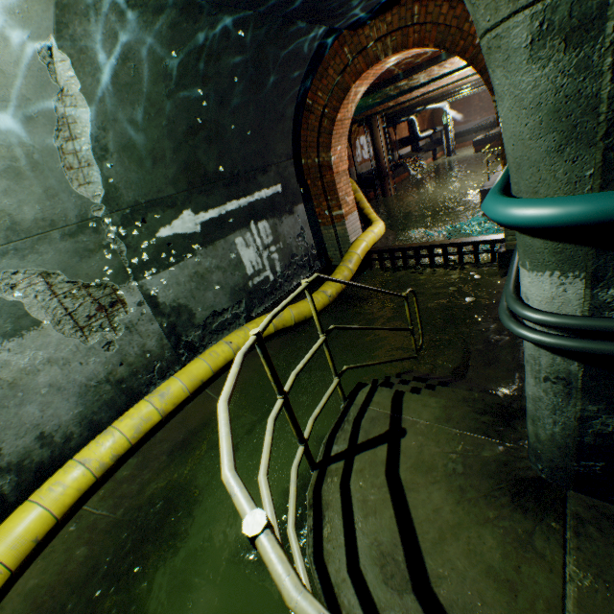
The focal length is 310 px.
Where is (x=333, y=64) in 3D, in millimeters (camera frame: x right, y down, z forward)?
(482, -4426, 5609)

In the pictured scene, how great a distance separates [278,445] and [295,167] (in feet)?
18.5

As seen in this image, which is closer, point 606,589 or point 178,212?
point 606,589

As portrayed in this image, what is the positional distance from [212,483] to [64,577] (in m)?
1.49

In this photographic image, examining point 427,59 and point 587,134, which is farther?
point 427,59

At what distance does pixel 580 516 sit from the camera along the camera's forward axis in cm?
162

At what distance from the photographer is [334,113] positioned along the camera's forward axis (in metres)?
6.18

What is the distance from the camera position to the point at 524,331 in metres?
1.41

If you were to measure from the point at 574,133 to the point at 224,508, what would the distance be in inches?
161

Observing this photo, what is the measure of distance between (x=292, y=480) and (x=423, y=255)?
6099mm

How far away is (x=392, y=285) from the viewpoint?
6562 millimetres

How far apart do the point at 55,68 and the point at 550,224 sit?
4.15 m

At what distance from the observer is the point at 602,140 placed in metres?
0.96

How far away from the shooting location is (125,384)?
14.2ft

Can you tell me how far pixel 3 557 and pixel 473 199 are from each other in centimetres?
3757

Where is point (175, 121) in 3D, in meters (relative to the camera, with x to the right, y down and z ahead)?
(-1.81, -2.55, 4.21)

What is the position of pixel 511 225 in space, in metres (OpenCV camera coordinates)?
(0.80, -0.32, 1.21)

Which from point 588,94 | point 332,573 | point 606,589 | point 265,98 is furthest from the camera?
point 265,98

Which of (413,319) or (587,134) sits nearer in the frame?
(587,134)

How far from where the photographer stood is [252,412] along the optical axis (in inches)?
176

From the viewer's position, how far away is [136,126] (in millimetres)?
3848

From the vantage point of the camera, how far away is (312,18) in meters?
4.19

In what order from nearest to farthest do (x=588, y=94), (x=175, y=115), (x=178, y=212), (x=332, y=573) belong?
(x=588, y=94) → (x=332, y=573) → (x=175, y=115) → (x=178, y=212)
